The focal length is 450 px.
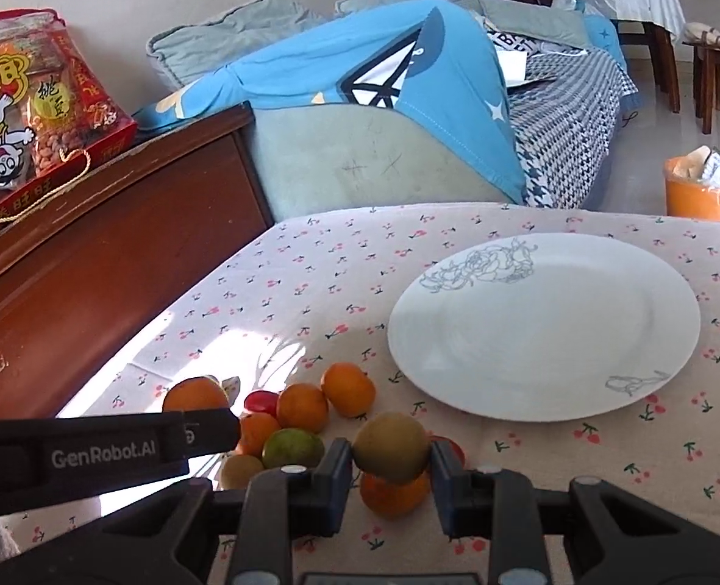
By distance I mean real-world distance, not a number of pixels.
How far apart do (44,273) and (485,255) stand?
40.1cm

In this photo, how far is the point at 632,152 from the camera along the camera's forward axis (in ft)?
4.83

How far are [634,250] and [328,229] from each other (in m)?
0.34

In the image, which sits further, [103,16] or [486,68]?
[103,16]

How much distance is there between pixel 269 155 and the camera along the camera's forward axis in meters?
0.56

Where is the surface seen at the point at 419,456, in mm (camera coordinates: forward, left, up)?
(124, -17, -47)

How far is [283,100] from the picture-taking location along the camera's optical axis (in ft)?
1.66

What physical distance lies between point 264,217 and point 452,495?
55.0 centimetres

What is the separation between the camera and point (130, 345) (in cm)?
42.2

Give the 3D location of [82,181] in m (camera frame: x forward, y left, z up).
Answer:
(0.370, 0.266, 0.114)

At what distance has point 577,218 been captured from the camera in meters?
0.39

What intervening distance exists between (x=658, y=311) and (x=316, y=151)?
0.41 meters

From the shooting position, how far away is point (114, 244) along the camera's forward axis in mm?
422

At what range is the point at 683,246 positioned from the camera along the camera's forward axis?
310 mm

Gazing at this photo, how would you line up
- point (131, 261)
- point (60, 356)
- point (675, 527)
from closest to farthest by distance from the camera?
point (675, 527)
point (60, 356)
point (131, 261)

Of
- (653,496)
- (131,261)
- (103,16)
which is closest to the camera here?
(653,496)

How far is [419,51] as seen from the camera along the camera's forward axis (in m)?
0.39

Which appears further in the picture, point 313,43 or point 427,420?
point 313,43

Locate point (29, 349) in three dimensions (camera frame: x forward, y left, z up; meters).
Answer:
(0.346, 0.315, -0.043)

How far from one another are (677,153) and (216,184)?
168.0 centimetres

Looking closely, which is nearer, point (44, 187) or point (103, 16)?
point (44, 187)

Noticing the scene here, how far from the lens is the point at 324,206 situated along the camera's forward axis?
0.56 metres

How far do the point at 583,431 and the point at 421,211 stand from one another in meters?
0.33
